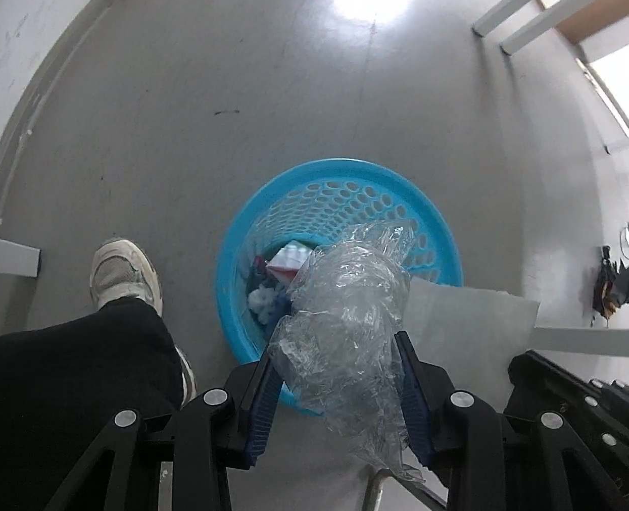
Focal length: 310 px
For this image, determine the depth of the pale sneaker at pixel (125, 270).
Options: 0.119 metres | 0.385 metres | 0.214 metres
0.385 metres
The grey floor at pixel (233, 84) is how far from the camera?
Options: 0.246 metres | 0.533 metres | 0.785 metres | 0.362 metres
0.533 metres
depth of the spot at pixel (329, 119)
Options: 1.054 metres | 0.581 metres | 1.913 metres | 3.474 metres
0.581 metres
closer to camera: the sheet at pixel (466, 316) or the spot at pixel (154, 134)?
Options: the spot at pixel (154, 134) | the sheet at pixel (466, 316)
the sheet at pixel (466, 316)
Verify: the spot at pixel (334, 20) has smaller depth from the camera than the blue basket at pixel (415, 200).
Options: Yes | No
No
